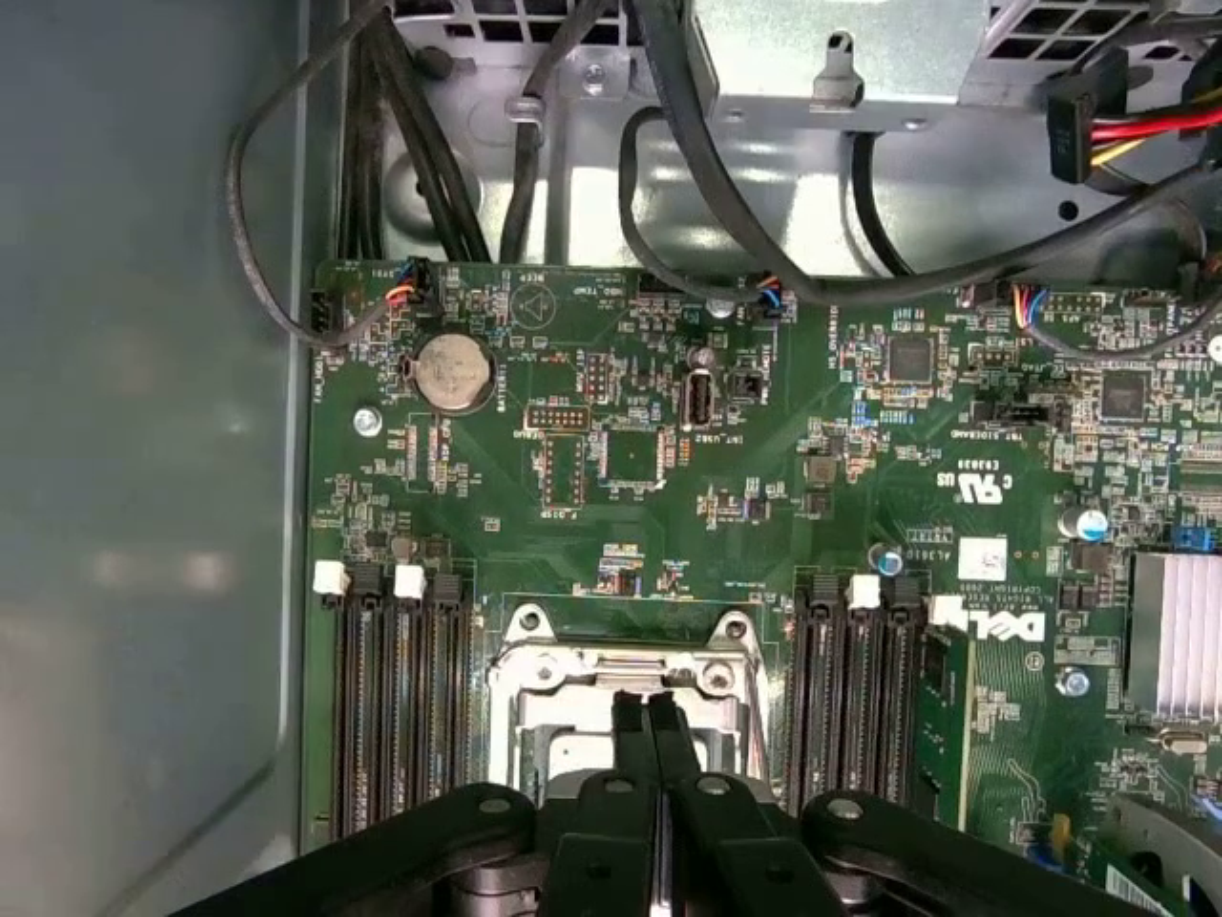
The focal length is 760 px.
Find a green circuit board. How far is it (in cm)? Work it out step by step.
Position in the image: (659, 467)
Opposite edges: (310, 555), (1129, 564)
Size in pixels = √((1129 − 310)² + (564 − 555)²) = 819 px
True size ≈ 22.7 cm
Depth = focal length × true size ÷ size in pixels = 760 × 22.7 ÷ 819 = 21.1 cm
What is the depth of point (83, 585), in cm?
12.7
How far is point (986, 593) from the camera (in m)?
0.208
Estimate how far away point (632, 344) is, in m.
0.207
